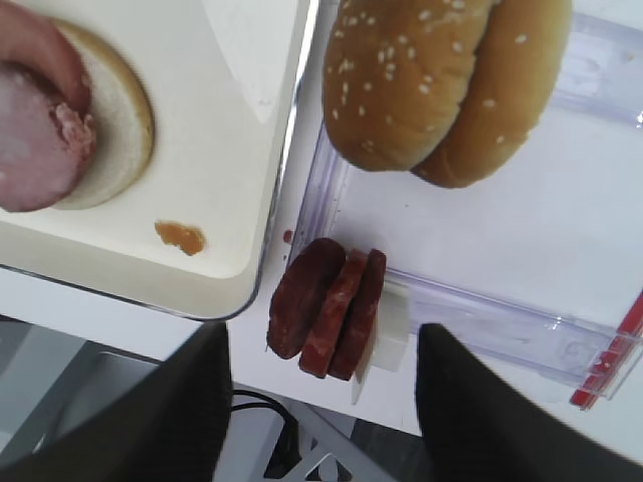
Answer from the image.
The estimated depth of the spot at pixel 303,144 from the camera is 8.9 inches.
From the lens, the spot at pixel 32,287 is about 11.2 inches away.
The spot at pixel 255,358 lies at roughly 11.3 inches from the camera.
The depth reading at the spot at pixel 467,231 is 9.2 inches.
